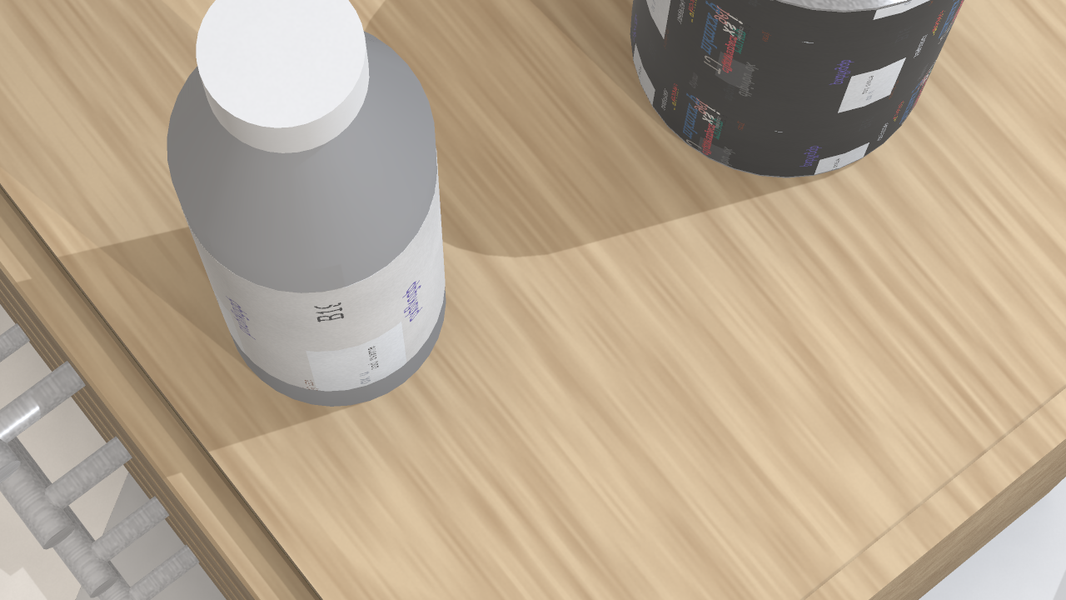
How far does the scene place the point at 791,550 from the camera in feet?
1.859

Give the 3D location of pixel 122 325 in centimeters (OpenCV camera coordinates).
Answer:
(-9.8, 0.6, 58.0)

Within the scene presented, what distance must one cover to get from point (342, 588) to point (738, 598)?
9.1 centimetres

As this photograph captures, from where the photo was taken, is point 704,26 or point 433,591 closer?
point 704,26

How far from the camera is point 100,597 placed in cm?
85.9

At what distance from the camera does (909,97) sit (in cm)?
56.7

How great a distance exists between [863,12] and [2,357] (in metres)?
0.476

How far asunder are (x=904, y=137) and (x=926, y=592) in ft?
1.154

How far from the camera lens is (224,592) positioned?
0.844m

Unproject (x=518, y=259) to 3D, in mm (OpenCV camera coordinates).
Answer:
(-4, -10, 586)

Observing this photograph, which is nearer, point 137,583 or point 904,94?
point 904,94

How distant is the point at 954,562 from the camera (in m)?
0.819

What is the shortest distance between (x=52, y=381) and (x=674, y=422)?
16.2 cm

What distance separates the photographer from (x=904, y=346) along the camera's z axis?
0.581 metres

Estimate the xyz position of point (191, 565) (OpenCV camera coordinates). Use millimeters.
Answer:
(-121, 94, 863)

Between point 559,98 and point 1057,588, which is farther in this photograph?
point 1057,588

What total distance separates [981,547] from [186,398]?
0.430 meters

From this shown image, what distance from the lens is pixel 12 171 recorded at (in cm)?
59.0

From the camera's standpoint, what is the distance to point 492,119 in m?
0.596

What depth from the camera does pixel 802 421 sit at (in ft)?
1.888

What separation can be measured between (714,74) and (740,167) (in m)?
0.048

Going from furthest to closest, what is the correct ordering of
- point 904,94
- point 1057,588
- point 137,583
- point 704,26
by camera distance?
1. point 1057,588
2. point 137,583
3. point 904,94
4. point 704,26

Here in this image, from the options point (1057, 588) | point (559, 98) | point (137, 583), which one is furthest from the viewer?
point (1057, 588)
